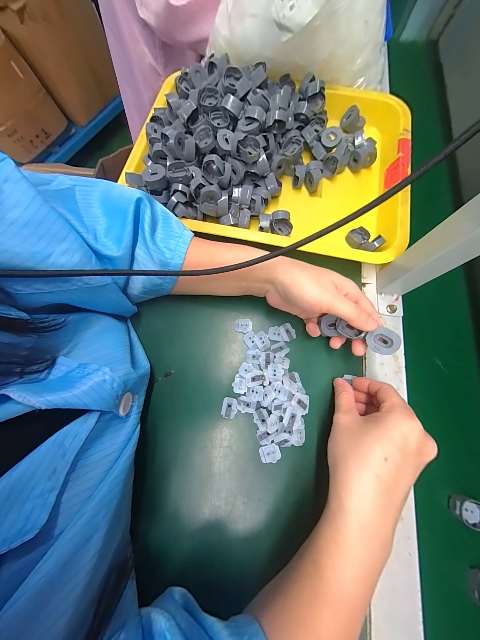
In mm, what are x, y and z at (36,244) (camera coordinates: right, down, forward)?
(-158, -59, 161)

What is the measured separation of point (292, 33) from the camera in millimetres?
255

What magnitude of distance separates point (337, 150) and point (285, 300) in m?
0.255

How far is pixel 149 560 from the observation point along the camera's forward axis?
20.0 cm

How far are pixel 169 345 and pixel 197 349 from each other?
0.041 meters

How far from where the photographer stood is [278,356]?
0.242 meters

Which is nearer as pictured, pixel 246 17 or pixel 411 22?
pixel 246 17

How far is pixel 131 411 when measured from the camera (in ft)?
0.669

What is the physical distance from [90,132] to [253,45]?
1.549 meters

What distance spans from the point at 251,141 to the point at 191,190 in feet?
0.314

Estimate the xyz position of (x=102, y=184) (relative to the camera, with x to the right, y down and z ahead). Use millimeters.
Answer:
(-151, -149, 228)

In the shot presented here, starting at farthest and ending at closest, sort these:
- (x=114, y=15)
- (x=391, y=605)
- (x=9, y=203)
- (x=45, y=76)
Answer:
(x=45, y=76) → (x=114, y=15) → (x=391, y=605) → (x=9, y=203)

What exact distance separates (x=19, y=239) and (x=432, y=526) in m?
0.496

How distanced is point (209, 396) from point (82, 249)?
24.4 cm

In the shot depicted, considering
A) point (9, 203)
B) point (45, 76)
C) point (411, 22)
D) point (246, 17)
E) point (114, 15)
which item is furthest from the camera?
point (411, 22)

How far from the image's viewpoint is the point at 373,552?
0.459 feet

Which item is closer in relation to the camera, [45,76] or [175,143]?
[175,143]

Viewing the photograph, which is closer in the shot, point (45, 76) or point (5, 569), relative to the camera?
point (5, 569)

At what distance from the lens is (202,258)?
216 millimetres

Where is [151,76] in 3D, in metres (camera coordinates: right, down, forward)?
(-0.205, -0.562, 0.480)

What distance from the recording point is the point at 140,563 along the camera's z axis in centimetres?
19.6

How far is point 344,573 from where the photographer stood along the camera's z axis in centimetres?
13.6

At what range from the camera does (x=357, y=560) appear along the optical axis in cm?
13.8
